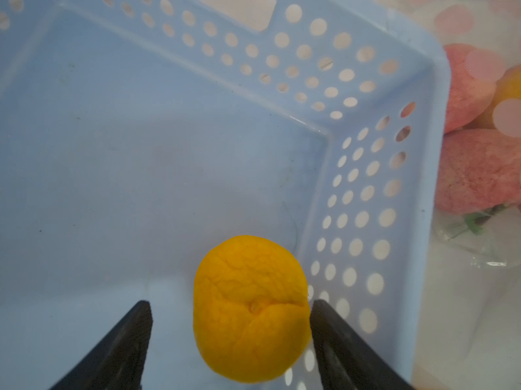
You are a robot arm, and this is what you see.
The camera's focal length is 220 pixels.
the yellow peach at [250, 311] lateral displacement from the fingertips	8 mm to the right
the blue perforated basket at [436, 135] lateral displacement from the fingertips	96 mm to the right
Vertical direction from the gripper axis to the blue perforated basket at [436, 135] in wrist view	Up
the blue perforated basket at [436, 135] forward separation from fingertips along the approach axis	40 mm
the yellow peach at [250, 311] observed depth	97 mm
